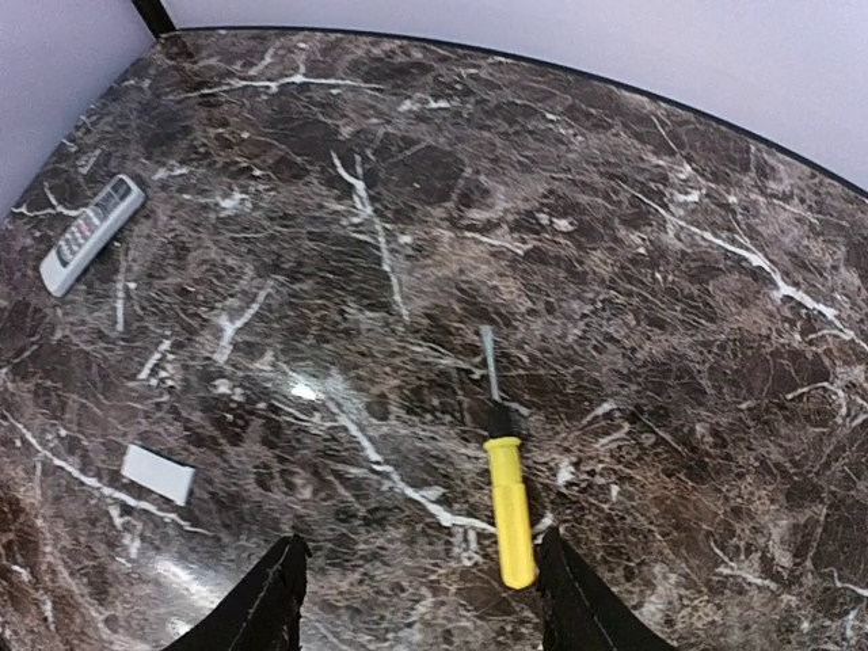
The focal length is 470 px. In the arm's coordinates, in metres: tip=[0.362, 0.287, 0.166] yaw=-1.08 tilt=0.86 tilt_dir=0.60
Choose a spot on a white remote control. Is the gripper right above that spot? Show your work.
White remote control: pixel (101, 220)
Going straight down, the gripper lands at: (460, 535)
Offset right in the image ≈ -0.325 m
Offset up in the image ≈ 0.247 m
Image right, in the arm's axes = (cos(yaw), sin(yaw)) = (cos(-1.08), sin(-1.08)) = (0.471, -0.882)
Image up, in the arm's axes = (-sin(yaw), cos(yaw)) = (0.882, 0.471)
Move = offset right × image right + offset up × image up = -0.325 × (0.471, -0.882) + 0.247 × (0.882, 0.471) = (0.065, 0.403) m
New position = tip + move = (0.362, 0.287) + (0.065, 0.403) = (0.427, 0.690) m
Length of the move = √(0.065² + 0.403²) = 0.408 m
Lined up (within 0.02 m)? 0.408 ≥ 0.02, so no
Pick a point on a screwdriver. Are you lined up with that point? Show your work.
Screwdriver: pixel (502, 446)
Going straight down, the gripper lands at: (460, 535)
Offset right in the image ≈ 0.024 m
Offset up in the image ≈ 0.047 m
Image right, in the arm's axes = (cos(yaw), sin(yaw)) = (cos(-1.08), sin(-1.08)) = (0.471, -0.882)
Image up, in the arm's axes = (-sin(yaw), cos(yaw)) = (0.882, 0.471)
Move = offset right × image right + offset up × image up = 0.024 × (0.471, -0.882) + 0.047 × (0.882, 0.471) = (0.053, 0.001) m
New position = tip + move = (0.362, 0.287) + (0.053, 0.001) = (0.415, 0.288) m
Length of the move = √(0.053² + 0.001²) = 0.053 m
Lined up (within 0.02 m)? 0.053 ≥ 0.02, so no
